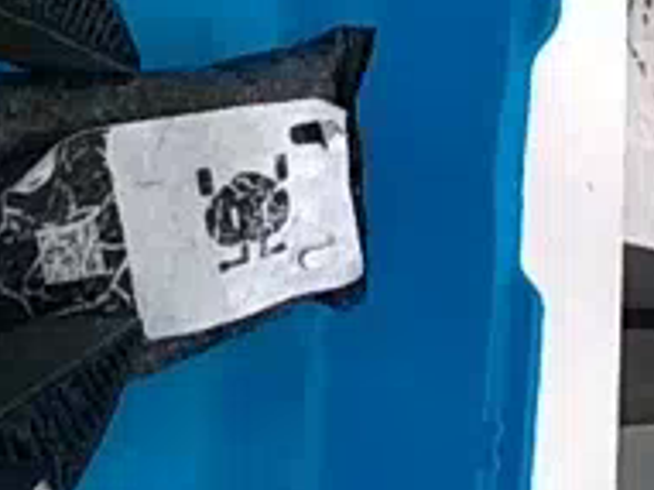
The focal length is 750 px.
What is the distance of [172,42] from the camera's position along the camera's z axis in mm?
234

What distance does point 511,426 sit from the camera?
0.223 meters

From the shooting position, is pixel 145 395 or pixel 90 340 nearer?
pixel 90 340

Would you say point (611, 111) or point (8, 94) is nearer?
point (8, 94)

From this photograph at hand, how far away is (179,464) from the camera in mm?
235

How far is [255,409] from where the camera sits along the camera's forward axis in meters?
0.250

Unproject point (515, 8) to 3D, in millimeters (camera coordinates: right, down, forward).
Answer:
(62, -78, 236)

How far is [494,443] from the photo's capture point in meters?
0.222

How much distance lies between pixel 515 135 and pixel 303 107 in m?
0.071

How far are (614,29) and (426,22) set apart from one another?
19.8cm

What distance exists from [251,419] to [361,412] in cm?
3.6

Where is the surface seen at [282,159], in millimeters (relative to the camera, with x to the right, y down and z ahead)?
(-12, -25, 212)

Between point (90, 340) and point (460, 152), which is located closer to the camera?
point (90, 340)

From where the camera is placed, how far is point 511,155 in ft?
0.775

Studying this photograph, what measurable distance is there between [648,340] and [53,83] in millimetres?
1998

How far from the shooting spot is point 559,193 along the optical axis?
0.359m

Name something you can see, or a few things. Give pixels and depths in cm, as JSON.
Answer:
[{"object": "white-labelled black packet", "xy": [237, 210], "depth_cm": 20.3}]

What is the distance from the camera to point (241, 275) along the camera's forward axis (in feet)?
0.668
